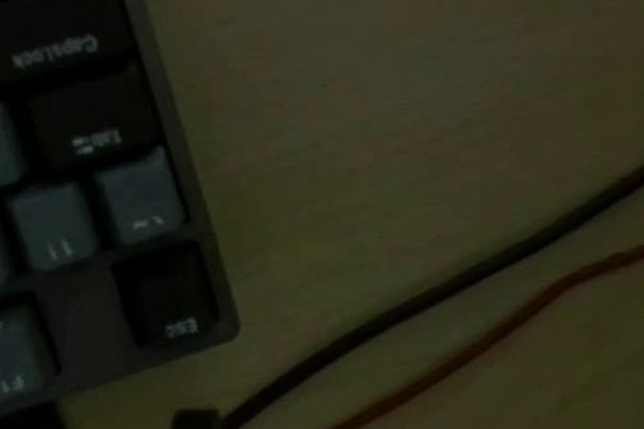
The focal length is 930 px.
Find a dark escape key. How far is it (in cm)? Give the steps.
Location: (168, 295)
Edge pixels: (154, 250), (181, 344)
Apparent size = sqrt((181 - 154)^2 + (344 - 250)^2) = 98 px
Real size ≈ 2.3 cm
Depth = focal length * real size / apparent size = 930 * 2.3 / 98 = 21.8 cm
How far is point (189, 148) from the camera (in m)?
0.23
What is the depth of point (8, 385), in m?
0.21
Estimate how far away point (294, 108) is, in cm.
23.6
